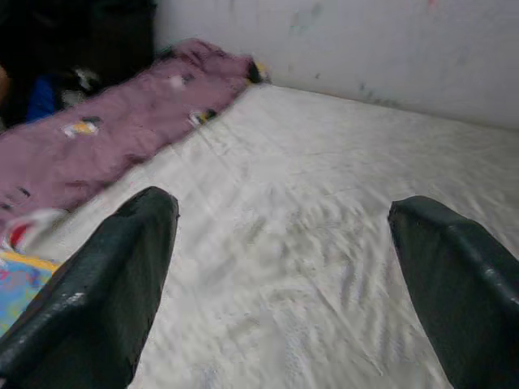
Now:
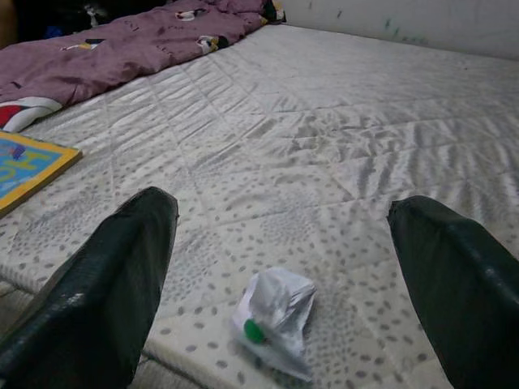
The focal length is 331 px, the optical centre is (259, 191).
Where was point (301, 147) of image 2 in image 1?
[289, 252]
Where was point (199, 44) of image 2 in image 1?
[190, 121]
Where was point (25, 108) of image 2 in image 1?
[36, 222]
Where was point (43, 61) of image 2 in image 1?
[44, 152]
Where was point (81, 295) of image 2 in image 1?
on the gripper
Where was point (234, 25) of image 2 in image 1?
[221, 93]
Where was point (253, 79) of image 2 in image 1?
[242, 162]
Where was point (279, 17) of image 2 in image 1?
[262, 77]
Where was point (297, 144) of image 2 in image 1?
[286, 249]
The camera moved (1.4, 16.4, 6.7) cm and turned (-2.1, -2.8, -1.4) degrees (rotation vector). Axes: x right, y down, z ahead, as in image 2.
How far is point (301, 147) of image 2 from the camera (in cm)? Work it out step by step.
Match in image 1: (289, 252)
Lens distortion: small
Without the rotation = (289, 252) rotated by (2.1, 2.8, 1.4) degrees = (304, 241)
Disparity in y = 241 - 147 = 94 px
Pixels from centre = 241 - 191 = 50 px
Depth = (focal length × move down - pixels from centre × move ahead) / disparity = (331 × 16.4 - 50 × 6.7) / 94 = (5428.4 - 335) / 94 = 5093.4 / 94 = 54.2 cm
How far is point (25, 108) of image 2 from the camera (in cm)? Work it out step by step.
Match in image 1: (36, 222)
Lens distortion: small
Without the rotation = (36, 222) rotated by (2.1, 2.8, 1.4) degrees = (59, 204)
Disparity in y = 204 - 108 = 96 px
Pixels from centre = 204 - 191 = 13 px
Depth = (focal length × move down - pixels from centre × move ahead) / disparity = (331 × 16.4 - 13 × 6.7) / 96 = (5428.4 - 87.1) / 96 = 5341.3 / 96 = 55.6 cm
